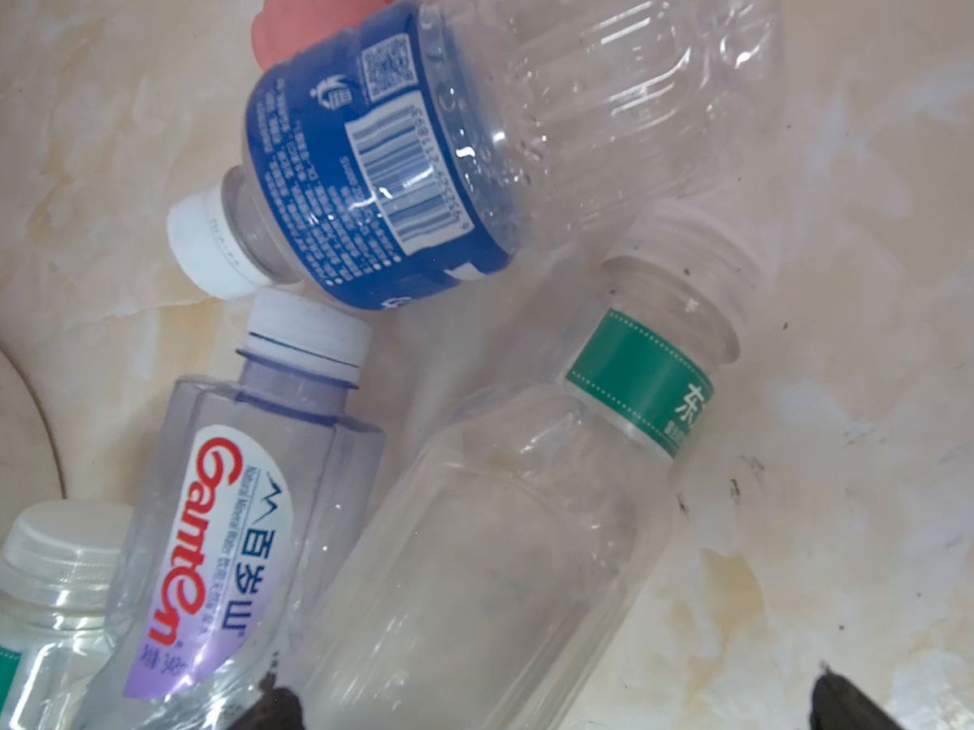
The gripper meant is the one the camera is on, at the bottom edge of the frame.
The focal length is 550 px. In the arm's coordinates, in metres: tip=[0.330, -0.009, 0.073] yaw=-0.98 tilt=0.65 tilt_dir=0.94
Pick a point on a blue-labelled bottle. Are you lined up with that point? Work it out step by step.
Blue-labelled bottle: pixel (379, 163)
Spot straight below the gripper: (621, 621)
Gap right in the picture ≈ -0.047 m
Gap up in the picture ≈ 0.105 m
Picture right, in the arm's axes = (cos(yaw), sin(yaw)) = (cos(-0.98), sin(-0.98)) = (0.557, -0.830)
Picture up, in the arm's axes = (-sin(yaw), cos(yaw)) = (0.830, 0.557)
Move = gap right * picture right + gap up * picture up = -0.047 * (0.557, -0.830) + 0.105 * (0.830, 0.557) = (0.061, 0.097) m
Goal = tip + move = (0.330, -0.009) + (0.061, 0.097) = (0.391, 0.088) m
Distance to move = sqrt(0.061^2 + 0.097^2) = 0.115 m
Lined up (within 0.02 m)? 0.115 >= 0.02, so no
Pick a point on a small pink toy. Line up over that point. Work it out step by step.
Small pink toy: pixel (312, 16)
Spot straight below the gripper: (621, 621)
Gap right in the picture ≈ -0.090 m
Gap up in the picture ≈ 0.170 m
Picture right, in the arm's axes = (cos(yaw), sin(yaw)) = (cos(-0.98), sin(-0.98)) = (0.557, -0.830)
Picture up, in the arm's axes = (-sin(yaw), cos(yaw)) = (0.830, 0.557)
Move = gap right * picture right + gap up * picture up = -0.090 * (0.557, -0.830) + 0.170 * (0.830, 0.557) = (0.091, 0.169) m
Goal = tip + move = (0.330, -0.009) + (0.091, 0.169) = (0.421, 0.160) m
Distance to move = sqrt(0.091^2 + 0.169^2) = 0.192 m
Lined up before the move (within 0.02 m)? 0.192 >= 0.02, so no
